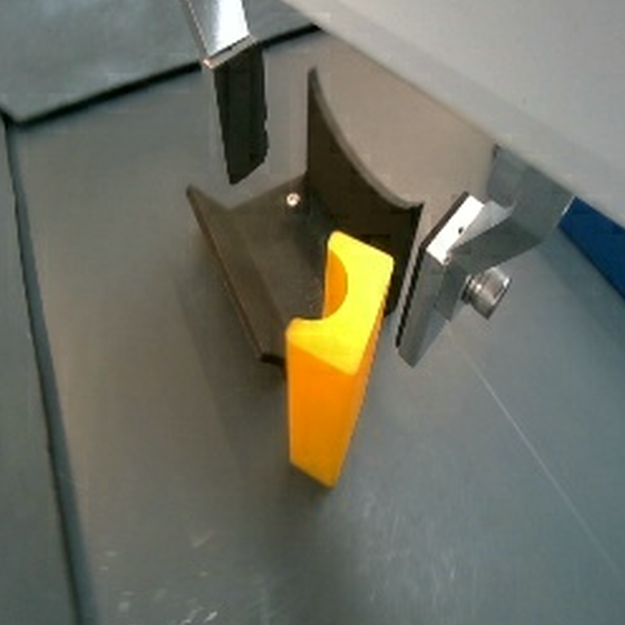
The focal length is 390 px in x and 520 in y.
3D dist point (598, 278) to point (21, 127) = 506 mm
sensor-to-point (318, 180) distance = 311 mm
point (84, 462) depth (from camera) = 225 mm
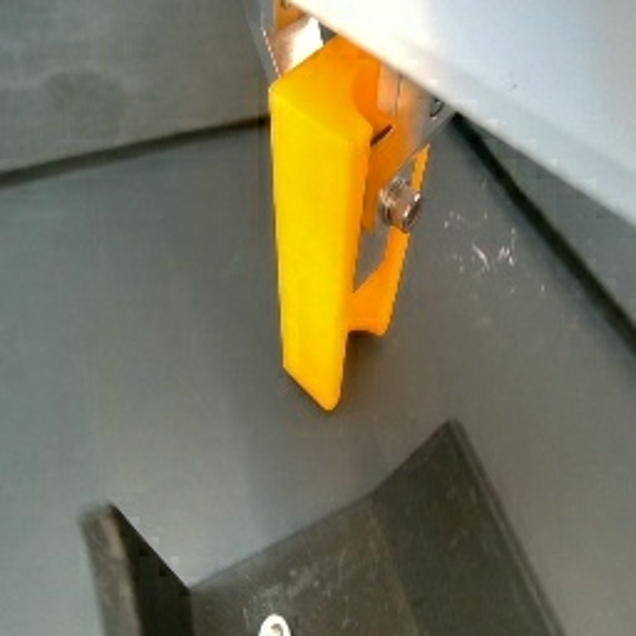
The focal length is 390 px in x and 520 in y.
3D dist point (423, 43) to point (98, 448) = 166 mm
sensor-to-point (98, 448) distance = 164 mm
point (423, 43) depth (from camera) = 70 mm
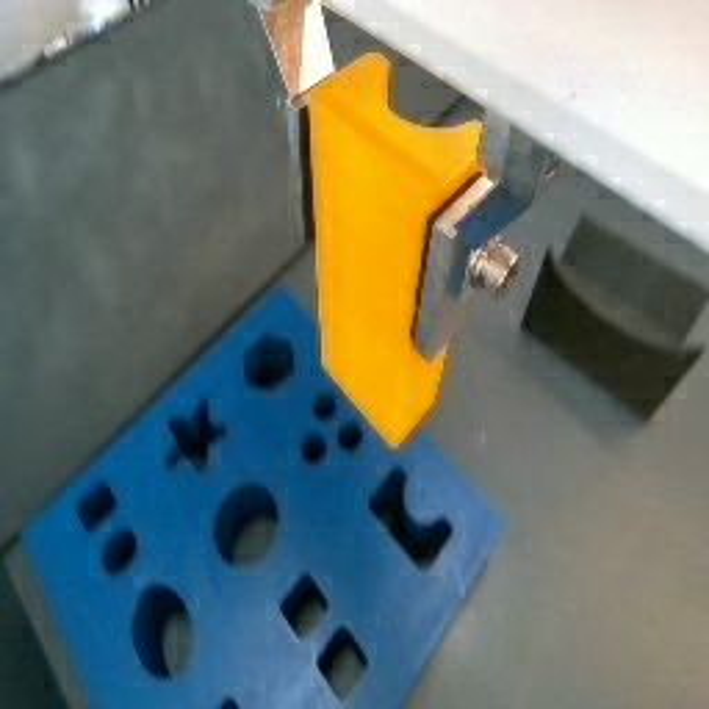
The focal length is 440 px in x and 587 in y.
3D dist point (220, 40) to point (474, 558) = 401 mm
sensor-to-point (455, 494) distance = 289 mm
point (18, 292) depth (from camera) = 331 mm
